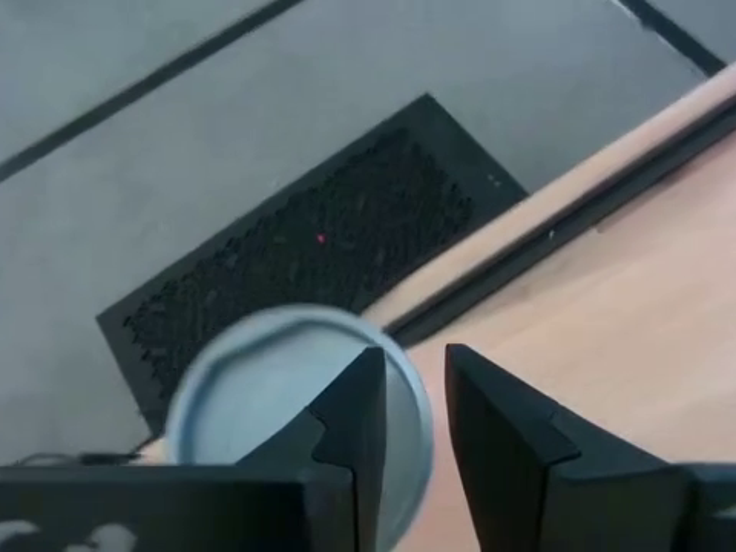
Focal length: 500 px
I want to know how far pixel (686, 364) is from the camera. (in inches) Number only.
12.7
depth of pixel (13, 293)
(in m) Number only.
1.313
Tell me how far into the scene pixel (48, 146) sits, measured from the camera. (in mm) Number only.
1476
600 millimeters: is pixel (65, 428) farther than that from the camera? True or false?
true
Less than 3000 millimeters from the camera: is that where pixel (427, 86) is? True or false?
true
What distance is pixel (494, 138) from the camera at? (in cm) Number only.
129.0
